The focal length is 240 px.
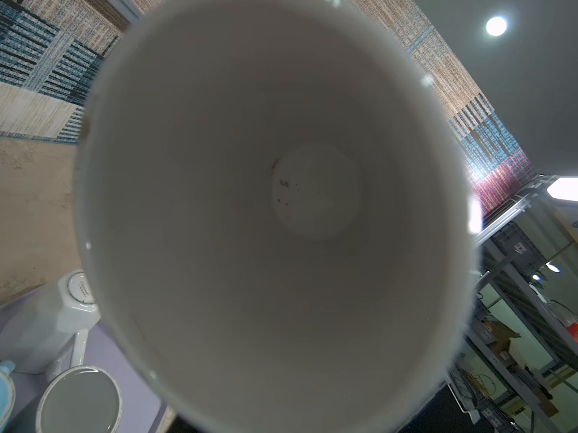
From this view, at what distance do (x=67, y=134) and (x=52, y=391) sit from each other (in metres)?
0.697

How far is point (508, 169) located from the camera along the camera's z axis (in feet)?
2.532

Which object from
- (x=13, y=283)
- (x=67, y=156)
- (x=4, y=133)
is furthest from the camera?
(x=67, y=156)

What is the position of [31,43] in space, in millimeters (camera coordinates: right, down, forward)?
(-494, -311, 403)

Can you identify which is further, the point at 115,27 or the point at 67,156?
the point at 67,156

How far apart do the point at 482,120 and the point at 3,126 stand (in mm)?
1201

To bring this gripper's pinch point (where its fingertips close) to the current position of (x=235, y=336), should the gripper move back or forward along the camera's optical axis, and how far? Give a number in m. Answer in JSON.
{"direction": "back", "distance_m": 0.025}

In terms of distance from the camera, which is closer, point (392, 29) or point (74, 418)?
point (74, 418)

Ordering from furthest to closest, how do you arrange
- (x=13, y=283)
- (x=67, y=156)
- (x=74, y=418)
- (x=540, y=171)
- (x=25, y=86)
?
(x=540, y=171)
(x=67, y=156)
(x=25, y=86)
(x=13, y=283)
(x=74, y=418)

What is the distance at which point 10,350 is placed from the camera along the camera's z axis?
0.267m

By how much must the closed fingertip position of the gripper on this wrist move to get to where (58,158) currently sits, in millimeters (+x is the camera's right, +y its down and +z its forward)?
(-573, -186, 457)

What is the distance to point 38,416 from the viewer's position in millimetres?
187

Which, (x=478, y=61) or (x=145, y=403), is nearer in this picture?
(x=145, y=403)

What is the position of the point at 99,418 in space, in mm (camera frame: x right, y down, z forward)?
(-186, 185, 223)

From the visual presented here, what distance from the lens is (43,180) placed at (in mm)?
473

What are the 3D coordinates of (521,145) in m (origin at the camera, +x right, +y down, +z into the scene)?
(0.649, -0.187, 0.754)

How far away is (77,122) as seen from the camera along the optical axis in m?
0.622

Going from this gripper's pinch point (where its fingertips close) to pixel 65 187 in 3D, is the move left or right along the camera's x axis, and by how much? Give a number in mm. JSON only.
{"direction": "left", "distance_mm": 512}

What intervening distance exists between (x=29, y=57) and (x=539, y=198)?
1.274 m

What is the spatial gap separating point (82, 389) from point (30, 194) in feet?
1.371

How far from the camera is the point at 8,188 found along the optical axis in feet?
1.299

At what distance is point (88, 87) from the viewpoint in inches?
22.66

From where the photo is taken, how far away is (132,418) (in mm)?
343

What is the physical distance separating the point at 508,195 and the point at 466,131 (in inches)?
8.88

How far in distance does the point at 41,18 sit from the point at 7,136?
0.901ft

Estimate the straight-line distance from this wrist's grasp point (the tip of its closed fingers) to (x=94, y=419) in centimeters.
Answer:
25.5

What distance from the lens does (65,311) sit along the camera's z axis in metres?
0.262
